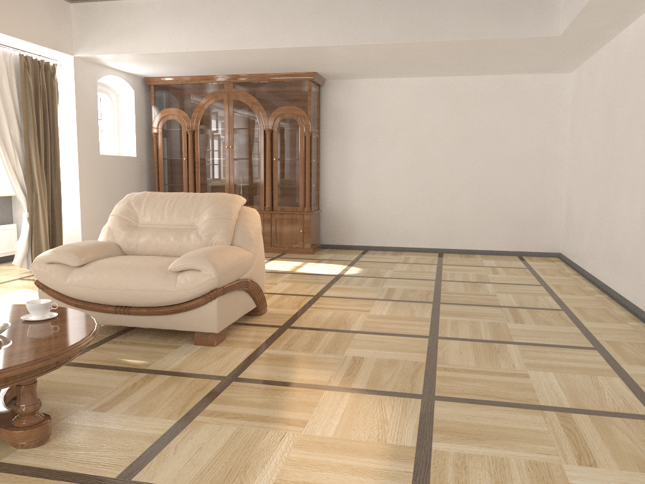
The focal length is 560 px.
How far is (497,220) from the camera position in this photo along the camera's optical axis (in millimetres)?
7283

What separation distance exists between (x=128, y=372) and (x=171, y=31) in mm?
4144

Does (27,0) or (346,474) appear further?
(27,0)

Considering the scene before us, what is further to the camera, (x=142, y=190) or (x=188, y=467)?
(x=142, y=190)

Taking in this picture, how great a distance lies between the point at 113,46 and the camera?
6.01 meters

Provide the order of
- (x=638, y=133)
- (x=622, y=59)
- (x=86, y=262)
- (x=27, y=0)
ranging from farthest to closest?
(x=27, y=0), (x=622, y=59), (x=638, y=133), (x=86, y=262)

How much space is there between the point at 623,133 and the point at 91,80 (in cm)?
558

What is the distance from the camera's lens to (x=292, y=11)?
219 inches

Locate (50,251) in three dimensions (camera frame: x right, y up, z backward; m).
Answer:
(-1.75, -0.06, -3.59)

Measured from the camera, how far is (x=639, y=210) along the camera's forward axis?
429 cm

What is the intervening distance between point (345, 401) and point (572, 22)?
12.5 feet

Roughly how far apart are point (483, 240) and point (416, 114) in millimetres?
1876

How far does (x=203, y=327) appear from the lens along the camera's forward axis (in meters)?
3.40

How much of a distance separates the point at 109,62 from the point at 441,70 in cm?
394

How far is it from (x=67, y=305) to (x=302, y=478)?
7.64ft

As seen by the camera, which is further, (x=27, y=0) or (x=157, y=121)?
(x=157, y=121)

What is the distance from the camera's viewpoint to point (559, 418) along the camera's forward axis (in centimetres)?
243

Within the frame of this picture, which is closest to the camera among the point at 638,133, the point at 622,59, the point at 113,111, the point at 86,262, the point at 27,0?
the point at 86,262

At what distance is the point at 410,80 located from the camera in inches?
288

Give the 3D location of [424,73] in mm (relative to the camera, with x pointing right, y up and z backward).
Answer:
(1276, 2113, -7004)

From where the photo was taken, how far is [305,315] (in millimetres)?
4150

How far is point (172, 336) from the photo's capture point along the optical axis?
358cm

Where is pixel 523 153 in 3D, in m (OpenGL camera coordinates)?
(2.56, 1.13, -7.12)
